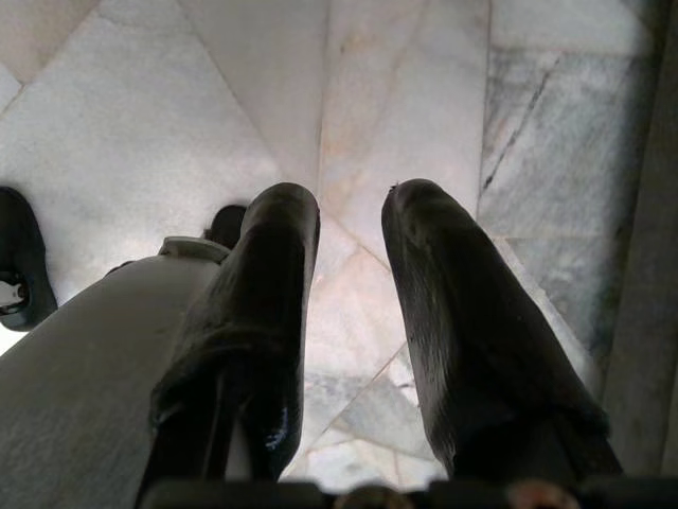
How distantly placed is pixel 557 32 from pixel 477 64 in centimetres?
14.7

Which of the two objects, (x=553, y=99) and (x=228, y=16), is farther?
(x=553, y=99)

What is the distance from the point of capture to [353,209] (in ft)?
2.168

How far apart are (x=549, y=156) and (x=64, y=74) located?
2.414 ft

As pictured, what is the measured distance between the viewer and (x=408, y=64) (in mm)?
641

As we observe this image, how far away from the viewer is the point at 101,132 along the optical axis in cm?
57.7

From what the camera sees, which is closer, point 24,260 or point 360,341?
point 24,260

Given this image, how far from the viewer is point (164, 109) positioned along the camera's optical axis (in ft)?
1.913

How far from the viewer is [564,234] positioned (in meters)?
0.752

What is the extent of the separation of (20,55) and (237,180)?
0.318m

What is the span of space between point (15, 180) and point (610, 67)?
0.914 m

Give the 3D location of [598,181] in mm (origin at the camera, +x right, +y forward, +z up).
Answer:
(464, 739, 120)

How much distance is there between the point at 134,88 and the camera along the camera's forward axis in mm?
574

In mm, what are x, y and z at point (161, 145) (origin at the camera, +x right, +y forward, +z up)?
(-236, 590, 144)

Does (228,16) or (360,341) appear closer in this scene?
(228,16)

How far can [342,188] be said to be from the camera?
0.656 meters

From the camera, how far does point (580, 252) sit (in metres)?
0.764

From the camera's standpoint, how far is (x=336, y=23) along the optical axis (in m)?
0.617

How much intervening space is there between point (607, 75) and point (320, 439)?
30.66 inches

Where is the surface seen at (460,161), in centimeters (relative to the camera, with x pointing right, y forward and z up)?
(20.4, 68.2, 14.2)

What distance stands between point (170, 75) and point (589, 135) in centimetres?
67.1
